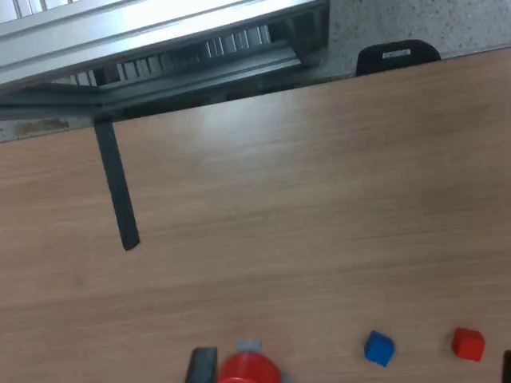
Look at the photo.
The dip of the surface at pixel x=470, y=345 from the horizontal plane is 2°.
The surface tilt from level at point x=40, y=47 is 1°.
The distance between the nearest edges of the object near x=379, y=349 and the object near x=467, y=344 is 0.07 meters.
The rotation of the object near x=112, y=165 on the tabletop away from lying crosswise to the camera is 79°.
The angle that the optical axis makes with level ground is 77°.
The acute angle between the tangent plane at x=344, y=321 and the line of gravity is 90°.
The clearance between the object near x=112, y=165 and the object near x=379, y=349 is 0.30 meters.
